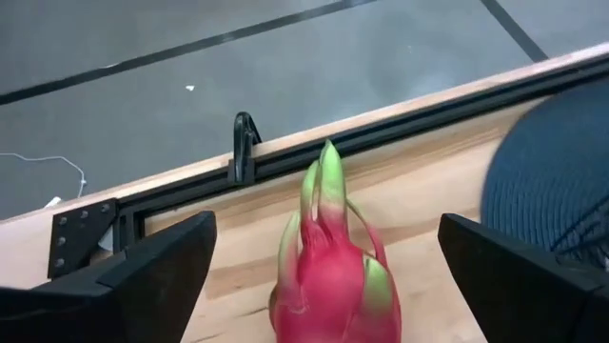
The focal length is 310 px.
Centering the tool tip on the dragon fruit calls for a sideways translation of 1 centimetre right.
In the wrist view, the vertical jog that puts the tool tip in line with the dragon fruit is 9 centimetres down.
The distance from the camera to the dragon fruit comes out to 20 centimetres.
